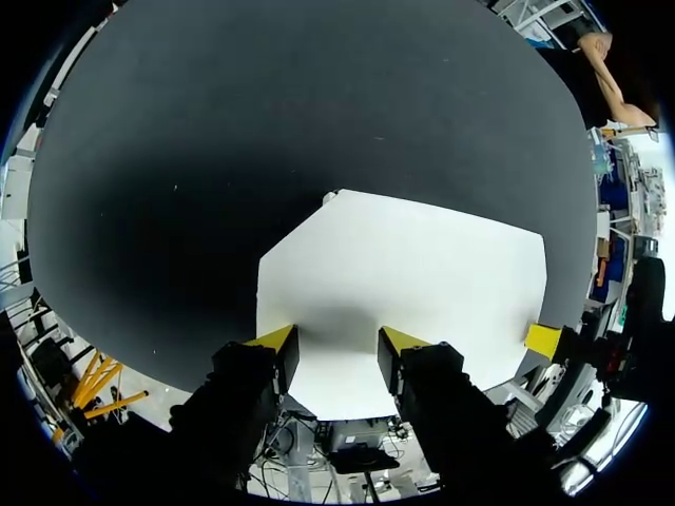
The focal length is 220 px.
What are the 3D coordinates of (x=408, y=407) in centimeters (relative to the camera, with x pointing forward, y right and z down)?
(6.0, 2.4, 5.6)

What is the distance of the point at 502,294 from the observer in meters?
0.13

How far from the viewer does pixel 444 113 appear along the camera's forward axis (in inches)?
6.17

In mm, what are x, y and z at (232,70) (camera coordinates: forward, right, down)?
(124, -88, -147)

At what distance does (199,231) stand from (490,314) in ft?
0.71

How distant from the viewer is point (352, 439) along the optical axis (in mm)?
686

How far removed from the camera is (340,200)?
10.9 cm

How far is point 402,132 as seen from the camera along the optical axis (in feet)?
0.50

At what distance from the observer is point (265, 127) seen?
0.445 feet

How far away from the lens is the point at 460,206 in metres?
0.17

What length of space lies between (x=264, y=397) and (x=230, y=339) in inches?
4.13

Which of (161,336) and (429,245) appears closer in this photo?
(429,245)

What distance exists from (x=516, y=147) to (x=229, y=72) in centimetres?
29.9

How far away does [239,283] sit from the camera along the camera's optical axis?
14.3cm

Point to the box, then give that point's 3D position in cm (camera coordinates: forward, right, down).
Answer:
(411, 286), at (11.3, 3.8, 2.0)

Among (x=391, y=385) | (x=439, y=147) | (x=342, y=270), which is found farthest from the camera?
(x=439, y=147)

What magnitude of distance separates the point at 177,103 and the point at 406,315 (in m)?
0.23

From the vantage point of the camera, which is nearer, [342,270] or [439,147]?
[342,270]
